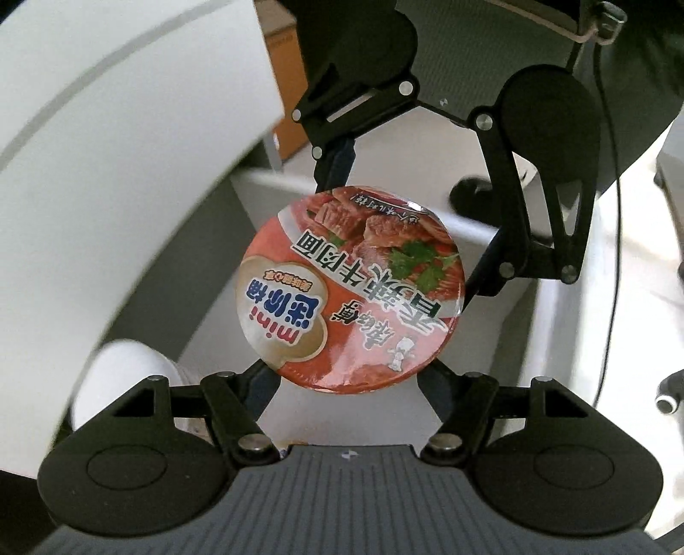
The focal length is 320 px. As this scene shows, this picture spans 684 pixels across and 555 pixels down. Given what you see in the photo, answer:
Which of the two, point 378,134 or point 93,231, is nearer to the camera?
point 93,231

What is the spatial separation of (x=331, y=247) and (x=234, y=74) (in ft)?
0.62

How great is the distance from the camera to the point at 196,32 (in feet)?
0.51

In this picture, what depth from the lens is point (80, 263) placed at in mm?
151

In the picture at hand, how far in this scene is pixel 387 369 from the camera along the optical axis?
0.400ft

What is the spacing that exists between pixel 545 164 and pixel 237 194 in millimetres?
332

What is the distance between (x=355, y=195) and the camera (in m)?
0.15

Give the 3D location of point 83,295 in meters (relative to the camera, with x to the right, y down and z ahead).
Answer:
(-0.177, 0.009, 0.158)

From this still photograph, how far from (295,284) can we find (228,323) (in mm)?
252

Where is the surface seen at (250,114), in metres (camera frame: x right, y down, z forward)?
(-0.088, -0.147, 0.246)

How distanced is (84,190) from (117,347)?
107mm

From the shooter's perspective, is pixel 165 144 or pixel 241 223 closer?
pixel 165 144

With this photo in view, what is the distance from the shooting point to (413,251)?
0.14 m

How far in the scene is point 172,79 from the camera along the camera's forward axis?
162mm

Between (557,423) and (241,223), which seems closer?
(557,423)

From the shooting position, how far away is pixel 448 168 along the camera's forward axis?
656 millimetres

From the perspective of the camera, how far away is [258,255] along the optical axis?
145mm
